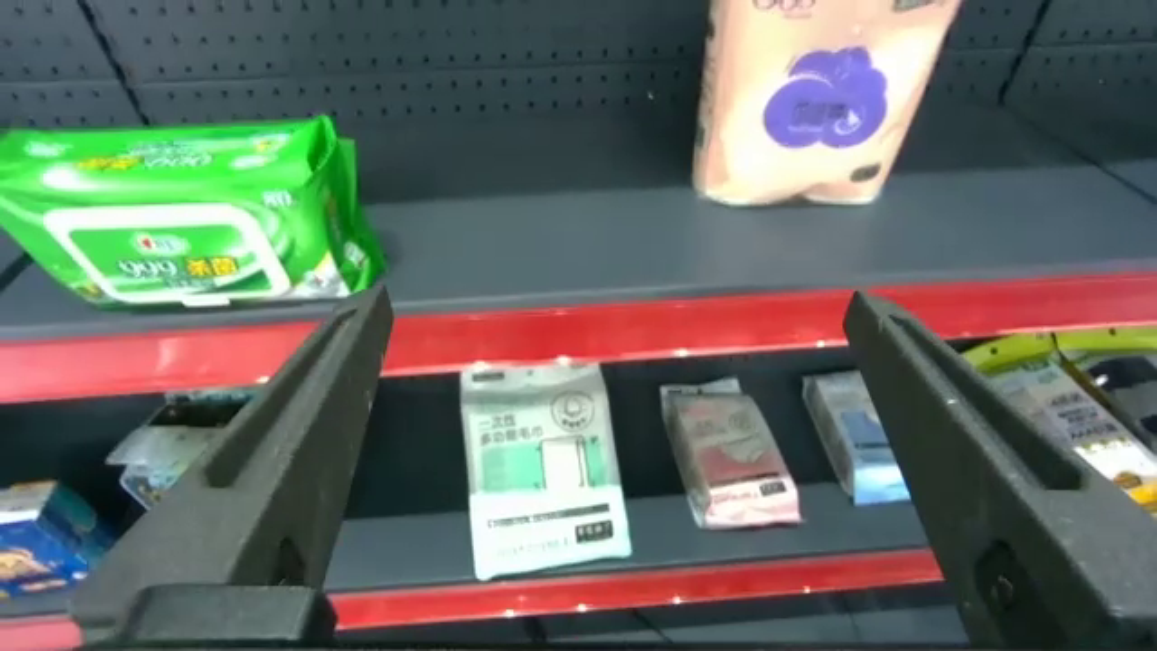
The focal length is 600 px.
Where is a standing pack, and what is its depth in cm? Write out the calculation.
Position in the image: (823, 100)
Opposite edges: (700, 102), (919, 102)
Size in pixels = 919 − 700 = 219 px
Actual size ≈ 15.0 cm
Distance = focal length × actual size ÷ size in pixels = 600 × 15.0 ÷ 219 = 41.1 cm
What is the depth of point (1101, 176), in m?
0.49
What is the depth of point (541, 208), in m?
0.48
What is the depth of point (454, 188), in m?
0.52
